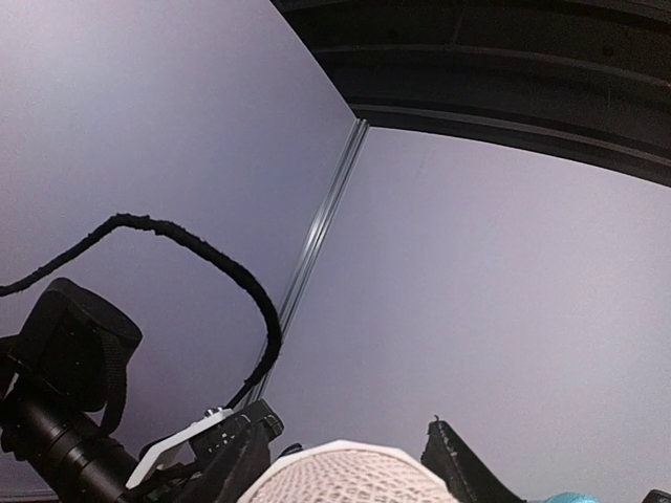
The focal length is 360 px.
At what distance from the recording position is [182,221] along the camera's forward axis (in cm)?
54.7

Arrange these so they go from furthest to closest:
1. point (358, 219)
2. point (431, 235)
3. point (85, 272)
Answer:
point (358, 219)
point (431, 235)
point (85, 272)

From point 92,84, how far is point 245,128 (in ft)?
0.956

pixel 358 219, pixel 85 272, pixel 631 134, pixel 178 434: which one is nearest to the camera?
pixel 178 434

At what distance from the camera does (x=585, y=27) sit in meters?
1.718

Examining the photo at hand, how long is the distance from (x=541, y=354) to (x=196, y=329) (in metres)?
0.649

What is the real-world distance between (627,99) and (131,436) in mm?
2979

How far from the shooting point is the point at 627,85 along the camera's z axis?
5.647ft

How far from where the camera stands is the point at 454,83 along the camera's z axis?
2387mm

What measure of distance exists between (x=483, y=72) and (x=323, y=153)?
7.096ft

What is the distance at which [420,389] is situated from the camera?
650 millimetres

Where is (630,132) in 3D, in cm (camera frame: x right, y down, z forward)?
(187.8, -75.6, 168.1)

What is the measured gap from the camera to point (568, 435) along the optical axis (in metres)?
0.496

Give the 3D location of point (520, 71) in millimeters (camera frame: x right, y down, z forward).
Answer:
(1320, -1302, 2156)

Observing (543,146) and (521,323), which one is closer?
(521,323)

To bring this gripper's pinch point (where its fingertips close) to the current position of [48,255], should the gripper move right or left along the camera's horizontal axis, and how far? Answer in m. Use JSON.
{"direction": "left", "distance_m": 0.394}

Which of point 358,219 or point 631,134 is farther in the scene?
point 631,134

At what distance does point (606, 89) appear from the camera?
1.812 meters

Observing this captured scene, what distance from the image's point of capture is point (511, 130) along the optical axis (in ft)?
6.939

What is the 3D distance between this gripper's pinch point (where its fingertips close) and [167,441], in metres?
0.118

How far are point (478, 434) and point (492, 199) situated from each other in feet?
1.546

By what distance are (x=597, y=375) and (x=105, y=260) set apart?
2.767 feet

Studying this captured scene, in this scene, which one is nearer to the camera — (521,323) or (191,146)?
(191,146)

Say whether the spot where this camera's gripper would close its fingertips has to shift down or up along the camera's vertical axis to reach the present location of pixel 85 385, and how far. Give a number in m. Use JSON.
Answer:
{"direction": "down", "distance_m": 0.022}

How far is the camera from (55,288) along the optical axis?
0.501 feet

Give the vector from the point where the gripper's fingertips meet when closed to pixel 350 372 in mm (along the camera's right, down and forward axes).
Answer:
(20, 207, 634)

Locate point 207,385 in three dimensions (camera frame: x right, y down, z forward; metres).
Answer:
(-0.282, 0.287, 0.679)
